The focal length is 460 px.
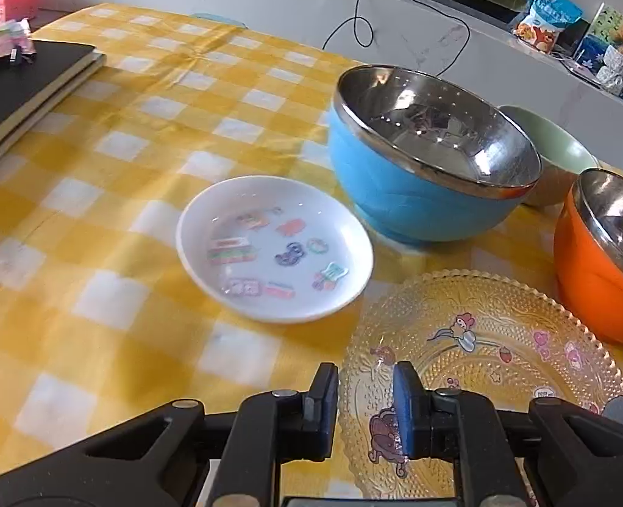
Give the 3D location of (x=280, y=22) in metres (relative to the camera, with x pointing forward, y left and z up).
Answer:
(1.293, 0.114, 0.720)

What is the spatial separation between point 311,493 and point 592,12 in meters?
1.728

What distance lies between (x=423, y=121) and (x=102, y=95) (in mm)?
228

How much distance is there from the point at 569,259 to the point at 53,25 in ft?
1.650

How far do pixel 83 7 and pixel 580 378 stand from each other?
5.822 ft

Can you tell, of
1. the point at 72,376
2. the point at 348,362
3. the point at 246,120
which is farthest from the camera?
the point at 246,120

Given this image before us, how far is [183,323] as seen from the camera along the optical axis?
7.28 inches

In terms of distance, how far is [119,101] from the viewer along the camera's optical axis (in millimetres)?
294

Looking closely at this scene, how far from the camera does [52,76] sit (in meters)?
0.262

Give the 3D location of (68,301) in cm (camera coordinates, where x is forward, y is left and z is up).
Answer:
(17.7, 10.7, -2.0)

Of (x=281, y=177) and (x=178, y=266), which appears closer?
(x=178, y=266)

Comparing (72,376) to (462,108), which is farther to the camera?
(462,108)

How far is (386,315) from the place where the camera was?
0.215m

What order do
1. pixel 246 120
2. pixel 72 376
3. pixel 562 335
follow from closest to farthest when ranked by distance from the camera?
pixel 72 376, pixel 562 335, pixel 246 120

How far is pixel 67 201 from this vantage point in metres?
0.218

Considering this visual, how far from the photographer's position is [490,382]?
0.198m

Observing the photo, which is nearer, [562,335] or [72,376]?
[72,376]

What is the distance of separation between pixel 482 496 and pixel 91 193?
233mm

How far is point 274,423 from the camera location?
0.287 ft

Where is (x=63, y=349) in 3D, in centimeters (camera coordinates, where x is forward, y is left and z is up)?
(16.2, 10.2, -3.8)

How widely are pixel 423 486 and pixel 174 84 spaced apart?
12.49 inches

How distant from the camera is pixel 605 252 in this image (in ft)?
0.622

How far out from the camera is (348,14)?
4.080 ft
